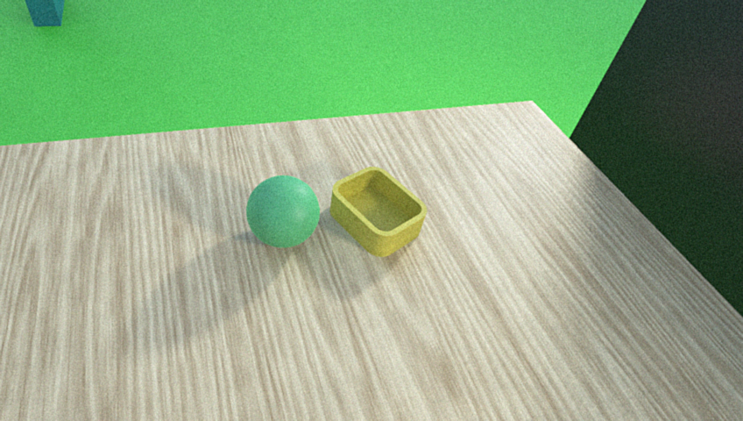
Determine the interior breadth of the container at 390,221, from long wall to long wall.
2.6 in

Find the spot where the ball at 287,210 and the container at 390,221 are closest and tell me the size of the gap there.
1.0 in

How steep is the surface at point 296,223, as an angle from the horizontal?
64°

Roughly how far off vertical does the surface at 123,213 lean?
90°

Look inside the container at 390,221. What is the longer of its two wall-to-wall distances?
3.3 in

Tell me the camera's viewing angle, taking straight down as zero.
45°

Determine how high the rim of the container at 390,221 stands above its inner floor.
1.1 in

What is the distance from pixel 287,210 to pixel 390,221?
5.4 in

